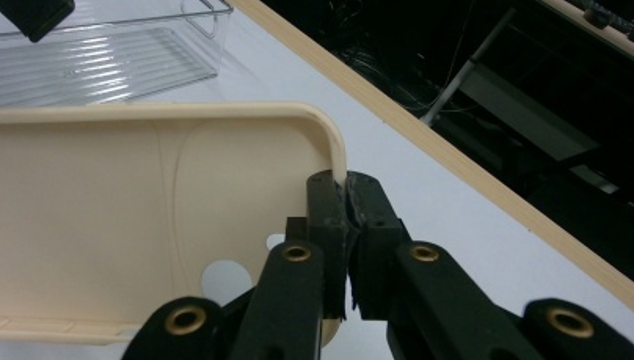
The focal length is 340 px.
The range from the camera to the spot at pixel 330,14 is 67.2 inches.
The depth gap between the spot at pixel 393,239 and the farther spot at pixel 625,304 is 12.5 inches.
Judging by eye, the spot at pixel 60,334 is 4.3 inches from the camera.
The spot at pixel 604,316 appears at a camera distance of 13.0 inches.
The spot at pixel 146,13 has a depth from the camera of 15.2 inches.
The distance between the lens and the spot at pixel 382,10 is 70.9 inches.
